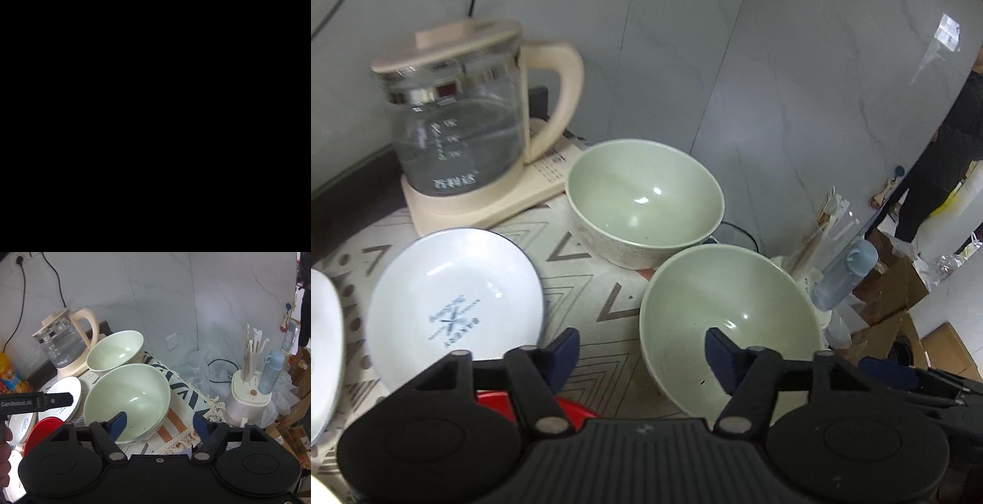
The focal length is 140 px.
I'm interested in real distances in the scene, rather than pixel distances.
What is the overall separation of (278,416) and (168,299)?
0.856 m

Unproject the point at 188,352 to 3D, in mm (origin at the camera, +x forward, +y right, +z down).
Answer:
(1016, 208, -191)

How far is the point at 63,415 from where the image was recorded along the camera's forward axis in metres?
0.313

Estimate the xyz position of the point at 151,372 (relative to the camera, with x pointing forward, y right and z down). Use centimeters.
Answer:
(22.8, -1.3, -1.1)

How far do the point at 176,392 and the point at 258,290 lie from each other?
58.3 cm

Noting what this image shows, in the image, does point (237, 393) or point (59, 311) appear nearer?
point (59, 311)

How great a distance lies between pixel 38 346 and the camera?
0.412 meters

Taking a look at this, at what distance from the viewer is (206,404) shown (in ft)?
0.884

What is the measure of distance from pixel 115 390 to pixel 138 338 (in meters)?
0.161

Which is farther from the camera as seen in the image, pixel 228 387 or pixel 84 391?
pixel 228 387

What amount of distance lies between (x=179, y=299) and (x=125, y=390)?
0.688m

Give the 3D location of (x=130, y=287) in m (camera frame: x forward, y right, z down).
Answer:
(0.527, -0.127, -0.400)

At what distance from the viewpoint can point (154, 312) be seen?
67.9 cm

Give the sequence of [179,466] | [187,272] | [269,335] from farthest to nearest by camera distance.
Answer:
1. [187,272]
2. [269,335]
3. [179,466]

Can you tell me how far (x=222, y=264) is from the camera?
0.468 meters

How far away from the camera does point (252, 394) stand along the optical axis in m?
0.493

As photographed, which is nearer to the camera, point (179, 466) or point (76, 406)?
point (179, 466)

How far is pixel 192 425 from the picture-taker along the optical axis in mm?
250

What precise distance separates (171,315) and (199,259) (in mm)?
374

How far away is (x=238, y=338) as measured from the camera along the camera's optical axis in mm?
698

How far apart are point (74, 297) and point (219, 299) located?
692 millimetres

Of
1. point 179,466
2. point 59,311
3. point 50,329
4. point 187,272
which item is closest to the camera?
point 179,466

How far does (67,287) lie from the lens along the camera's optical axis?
37.2 cm
